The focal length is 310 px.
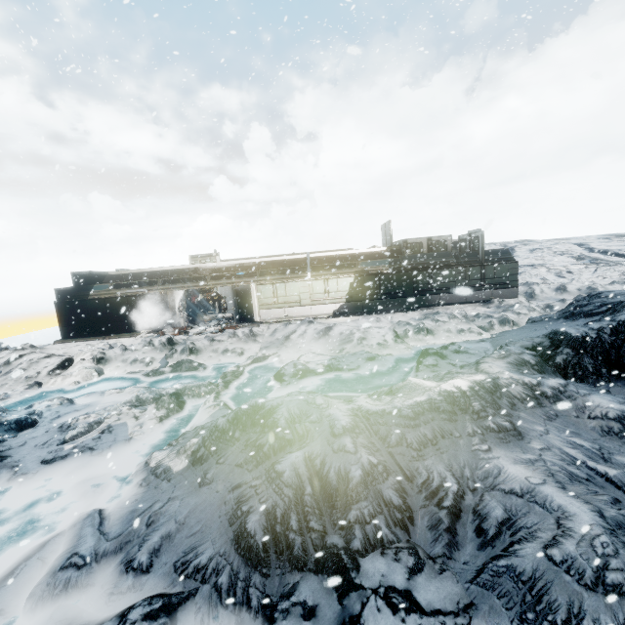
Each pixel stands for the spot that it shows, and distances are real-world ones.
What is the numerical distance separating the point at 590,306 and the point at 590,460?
45.5 feet

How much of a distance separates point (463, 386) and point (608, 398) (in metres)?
3.68

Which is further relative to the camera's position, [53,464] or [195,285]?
[195,285]

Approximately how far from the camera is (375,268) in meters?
22.1

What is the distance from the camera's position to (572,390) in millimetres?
7934

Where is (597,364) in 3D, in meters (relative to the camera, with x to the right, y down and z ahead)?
(8.77, 1.61, 9.62)

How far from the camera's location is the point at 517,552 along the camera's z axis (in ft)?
13.8

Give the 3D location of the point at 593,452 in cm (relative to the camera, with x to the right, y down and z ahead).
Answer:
(549, 274, 611)

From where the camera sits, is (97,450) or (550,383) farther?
(97,450)

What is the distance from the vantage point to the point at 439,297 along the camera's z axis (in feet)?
71.4

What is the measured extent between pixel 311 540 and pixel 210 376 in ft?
36.8

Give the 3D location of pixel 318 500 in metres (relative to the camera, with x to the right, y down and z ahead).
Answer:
(0.11, 3.19, 5.30)

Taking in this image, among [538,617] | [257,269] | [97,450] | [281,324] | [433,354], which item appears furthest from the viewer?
[257,269]

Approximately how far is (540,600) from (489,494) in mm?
1512

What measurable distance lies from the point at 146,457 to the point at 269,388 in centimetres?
539

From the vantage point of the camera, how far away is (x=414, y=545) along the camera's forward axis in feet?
15.5

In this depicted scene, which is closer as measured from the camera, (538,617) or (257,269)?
(538,617)

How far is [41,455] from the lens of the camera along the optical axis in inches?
344

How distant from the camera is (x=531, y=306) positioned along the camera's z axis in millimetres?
19109

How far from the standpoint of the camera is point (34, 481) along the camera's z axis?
7.86 metres

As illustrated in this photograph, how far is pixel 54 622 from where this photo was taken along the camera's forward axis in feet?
14.8

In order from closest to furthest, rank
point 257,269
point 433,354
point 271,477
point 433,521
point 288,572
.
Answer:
point 288,572, point 433,521, point 271,477, point 433,354, point 257,269

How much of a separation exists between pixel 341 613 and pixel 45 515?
6.88 meters
